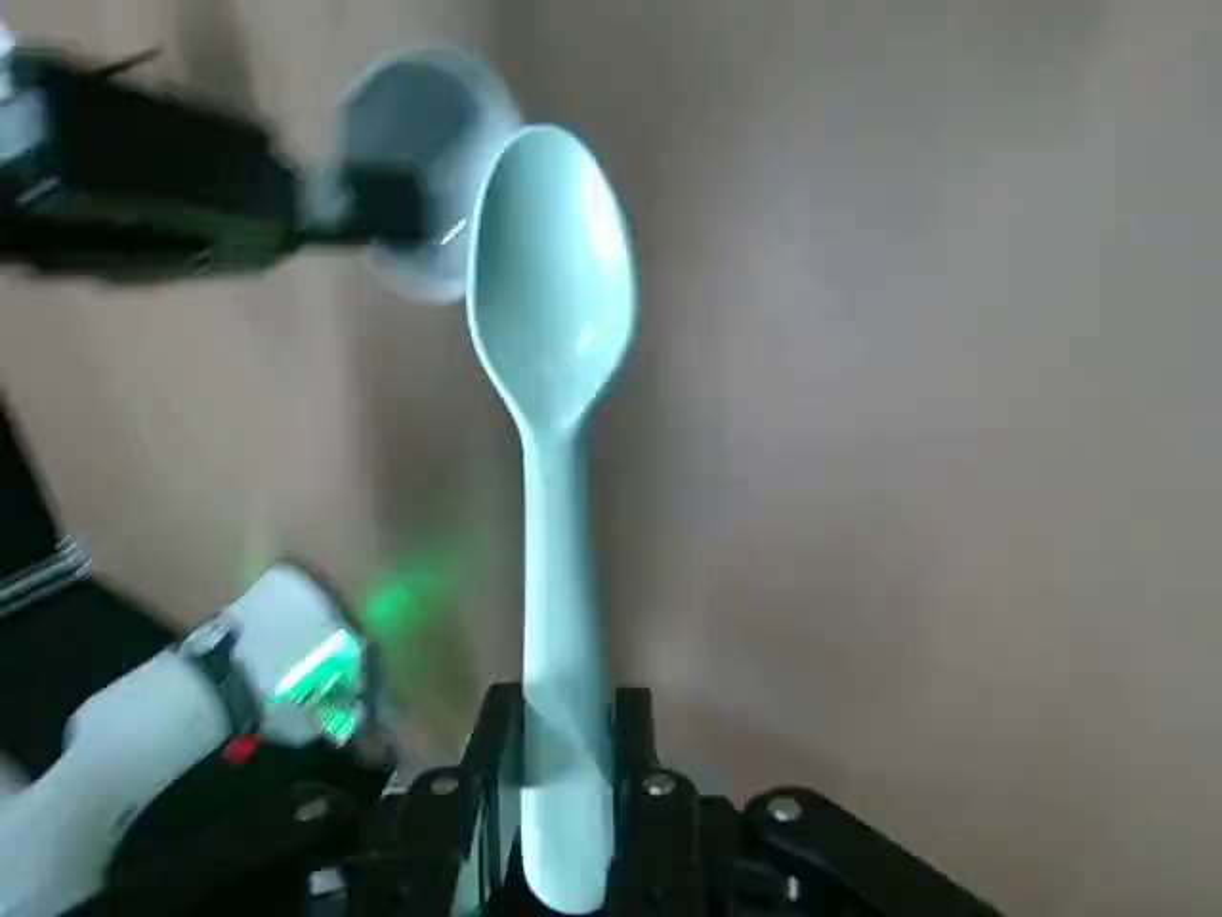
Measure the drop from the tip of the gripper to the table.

The tips are 28.9 cm up.

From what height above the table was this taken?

It's 38.3 cm up.

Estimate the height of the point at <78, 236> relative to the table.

Its height is 25.0 cm.

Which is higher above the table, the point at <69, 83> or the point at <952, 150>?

It's the point at <69, 83>.

